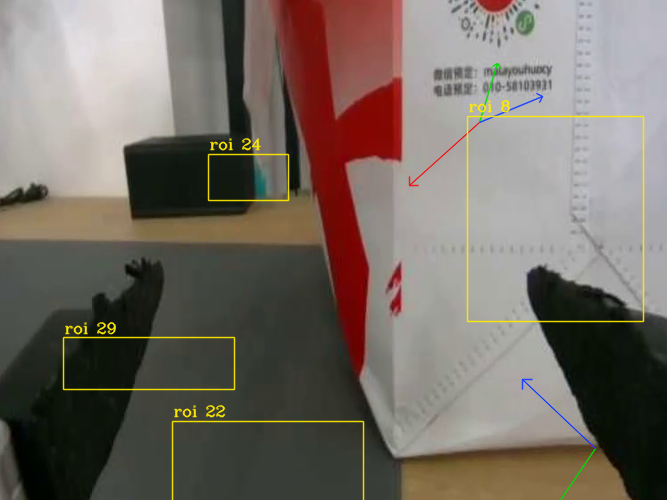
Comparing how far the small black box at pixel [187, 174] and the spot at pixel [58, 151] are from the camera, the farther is the spot at pixel [58, 151].
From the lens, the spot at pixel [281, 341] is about 380 millimetres away.
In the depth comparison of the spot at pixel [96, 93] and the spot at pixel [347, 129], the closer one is the spot at pixel [347, 129].
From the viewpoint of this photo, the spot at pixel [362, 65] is 237 millimetres away.
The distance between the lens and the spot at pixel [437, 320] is 240 millimetres.
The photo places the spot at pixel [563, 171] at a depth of 225 millimetres.
